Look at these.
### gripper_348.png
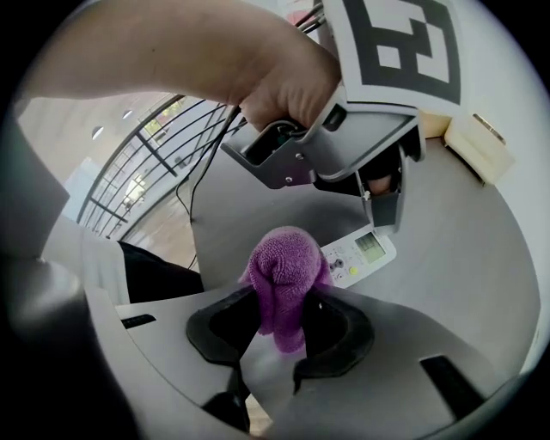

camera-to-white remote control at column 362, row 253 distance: 0.142 metres.
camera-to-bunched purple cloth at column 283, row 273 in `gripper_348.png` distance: 0.066 metres.
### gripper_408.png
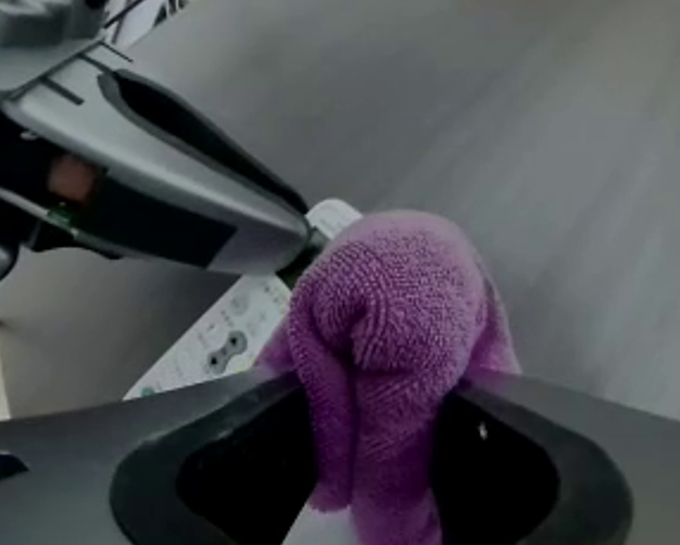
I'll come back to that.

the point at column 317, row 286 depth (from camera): 0.092 metres.
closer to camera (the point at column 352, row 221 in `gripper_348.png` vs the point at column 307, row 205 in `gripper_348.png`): The point at column 352, row 221 in `gripper_348.png`.
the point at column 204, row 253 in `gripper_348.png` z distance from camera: 0.191 metres.
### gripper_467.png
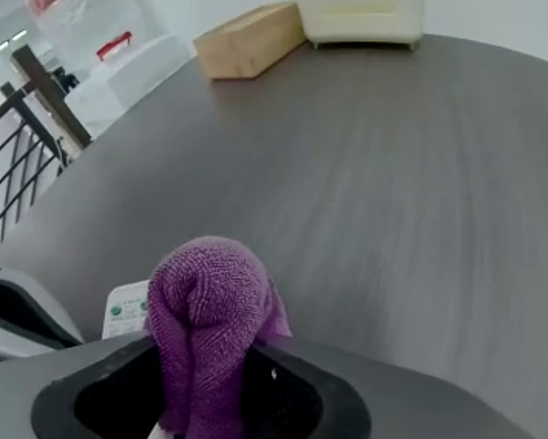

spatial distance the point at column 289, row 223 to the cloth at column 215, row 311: 0.106 metres.
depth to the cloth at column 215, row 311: 0.081 metres.
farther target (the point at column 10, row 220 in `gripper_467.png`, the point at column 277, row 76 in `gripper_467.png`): The point at column 10, row 220 in `gripper_467.png`.
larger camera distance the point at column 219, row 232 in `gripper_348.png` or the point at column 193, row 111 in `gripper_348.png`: The point at column 193, row 111 in `gripper_348.png`.
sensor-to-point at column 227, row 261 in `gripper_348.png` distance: 0.177 metres.
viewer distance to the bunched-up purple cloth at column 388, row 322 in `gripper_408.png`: 0.082 metres.
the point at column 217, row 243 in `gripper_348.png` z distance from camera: 0.194 metres.
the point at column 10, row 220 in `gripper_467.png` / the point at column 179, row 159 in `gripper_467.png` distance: 2.923 metres.
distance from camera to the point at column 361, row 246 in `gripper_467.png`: 0.158 metres.
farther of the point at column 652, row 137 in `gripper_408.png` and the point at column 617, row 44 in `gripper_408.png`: The point at column 617, row 44 in `gripper_408.png`.
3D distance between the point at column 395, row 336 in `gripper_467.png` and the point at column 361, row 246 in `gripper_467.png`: 0.058 metres.
